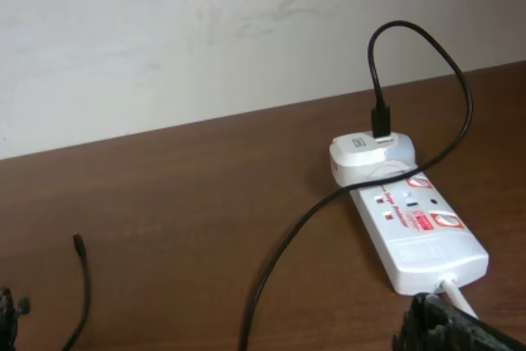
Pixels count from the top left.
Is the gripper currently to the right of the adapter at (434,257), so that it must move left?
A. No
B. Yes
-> A
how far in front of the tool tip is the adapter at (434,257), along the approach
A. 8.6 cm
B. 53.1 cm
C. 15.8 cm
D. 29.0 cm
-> C
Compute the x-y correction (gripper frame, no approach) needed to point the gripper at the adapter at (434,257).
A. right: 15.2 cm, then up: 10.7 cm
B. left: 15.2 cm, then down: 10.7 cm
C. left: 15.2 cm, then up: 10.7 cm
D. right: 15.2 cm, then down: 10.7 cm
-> D
